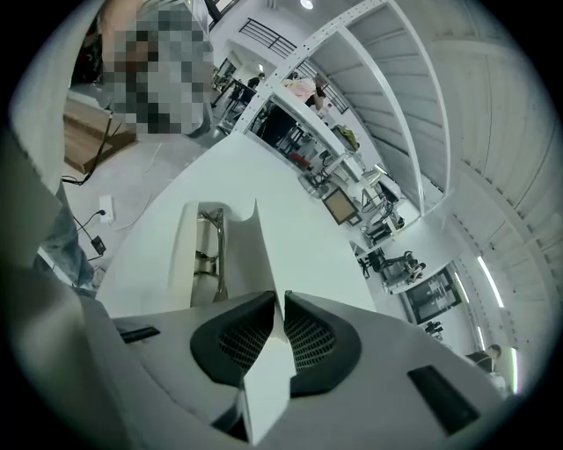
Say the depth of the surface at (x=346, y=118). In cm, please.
399 cm
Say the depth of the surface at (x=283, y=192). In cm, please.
40 cm
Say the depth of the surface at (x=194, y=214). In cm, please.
14 cm
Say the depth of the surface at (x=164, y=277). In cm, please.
10 cm
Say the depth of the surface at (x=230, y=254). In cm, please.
14 cm
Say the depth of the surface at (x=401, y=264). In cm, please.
330 cm
